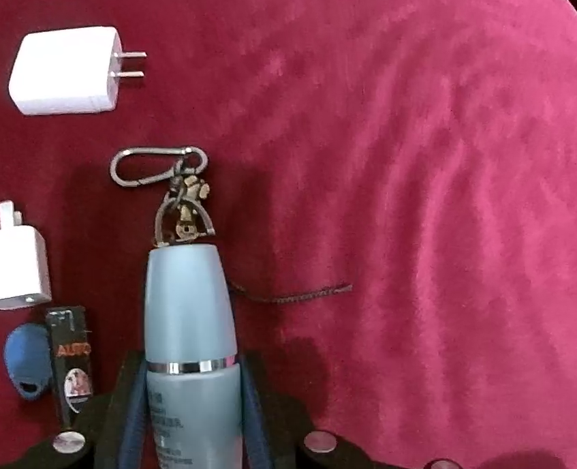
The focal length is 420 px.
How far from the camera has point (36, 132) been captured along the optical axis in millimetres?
180

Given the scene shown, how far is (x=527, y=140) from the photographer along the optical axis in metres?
0.25

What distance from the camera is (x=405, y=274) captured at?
0.20m

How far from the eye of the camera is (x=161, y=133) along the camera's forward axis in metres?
0.19

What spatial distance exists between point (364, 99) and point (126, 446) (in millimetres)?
207

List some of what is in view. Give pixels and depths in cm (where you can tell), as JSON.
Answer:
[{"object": "blue tag", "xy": [25, 360], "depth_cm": 14.6}, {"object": "lighter", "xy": [72, 360], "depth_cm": 14.6}, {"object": "keyring", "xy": [186, 224]}, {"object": "pale blue bottle", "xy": [189, 327], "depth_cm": 10.4}]

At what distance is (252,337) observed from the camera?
0.575ft

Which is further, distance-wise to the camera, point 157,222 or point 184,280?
point 157,222

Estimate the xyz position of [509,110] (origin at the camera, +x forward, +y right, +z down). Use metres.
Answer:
(0.253, 0.157, -0.084)

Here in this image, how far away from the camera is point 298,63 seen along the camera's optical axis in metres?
0.22

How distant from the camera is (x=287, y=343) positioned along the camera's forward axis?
17.8 centimetres

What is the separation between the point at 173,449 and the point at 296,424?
0.04 m

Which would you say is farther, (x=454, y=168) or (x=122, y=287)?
(x=454, y=168)

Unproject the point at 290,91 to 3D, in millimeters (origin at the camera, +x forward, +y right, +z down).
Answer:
(215, 3, -76)

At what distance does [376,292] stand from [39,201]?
0.17 m

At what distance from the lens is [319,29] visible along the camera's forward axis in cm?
23.3

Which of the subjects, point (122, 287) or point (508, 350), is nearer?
point (122, 287)

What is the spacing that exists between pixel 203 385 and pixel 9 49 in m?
0.23
